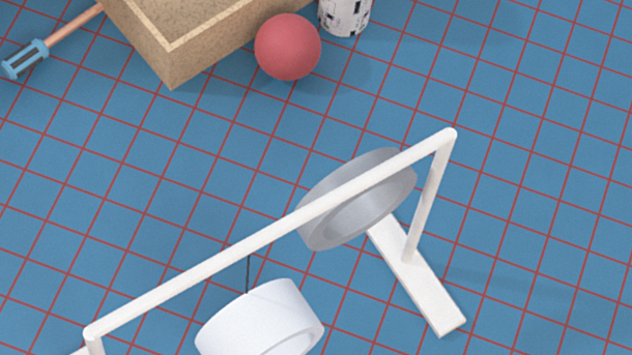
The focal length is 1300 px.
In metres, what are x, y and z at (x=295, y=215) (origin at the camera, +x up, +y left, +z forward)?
(-0.028, 0.015, 0.958)

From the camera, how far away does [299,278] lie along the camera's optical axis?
48.55 inches

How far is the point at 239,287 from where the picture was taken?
1.226 m

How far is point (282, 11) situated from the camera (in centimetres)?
133.8

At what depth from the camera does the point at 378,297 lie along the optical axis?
123.0 cm

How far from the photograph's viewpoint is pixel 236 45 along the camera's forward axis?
1328mm

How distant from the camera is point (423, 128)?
131.1cm

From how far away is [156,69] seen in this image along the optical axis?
4.289 ft

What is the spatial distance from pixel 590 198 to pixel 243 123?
35.2cm

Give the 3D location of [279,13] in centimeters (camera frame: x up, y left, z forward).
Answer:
(16.8, 3.8, 133.7)

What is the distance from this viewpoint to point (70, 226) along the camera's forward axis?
124.0cm

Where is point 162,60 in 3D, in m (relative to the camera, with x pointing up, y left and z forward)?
(0.114, 0.150, 1.274)

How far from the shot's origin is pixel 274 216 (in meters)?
1.259
